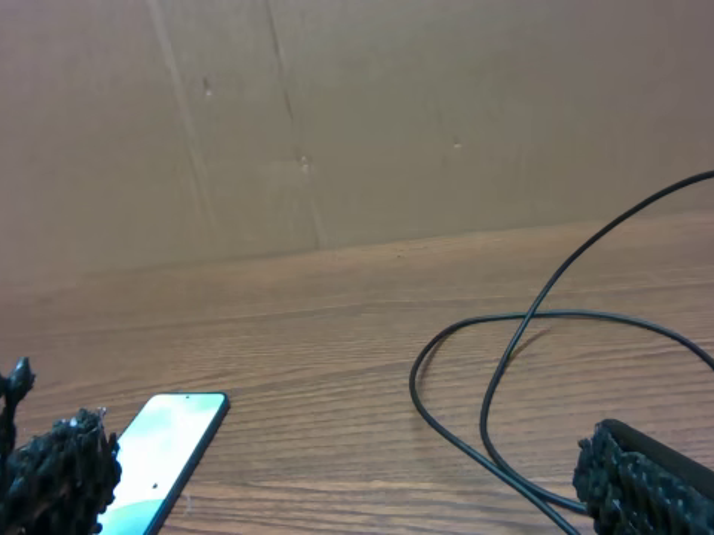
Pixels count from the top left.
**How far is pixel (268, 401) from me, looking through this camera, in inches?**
About 15.5 in

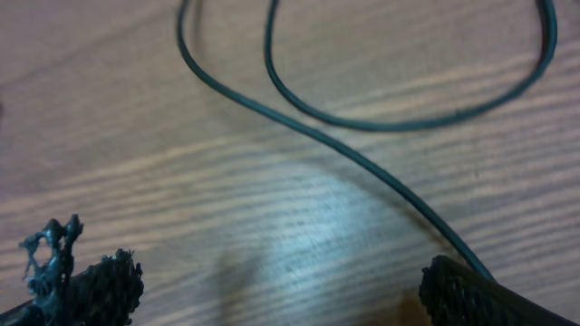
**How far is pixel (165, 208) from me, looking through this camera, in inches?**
About 6.5 in

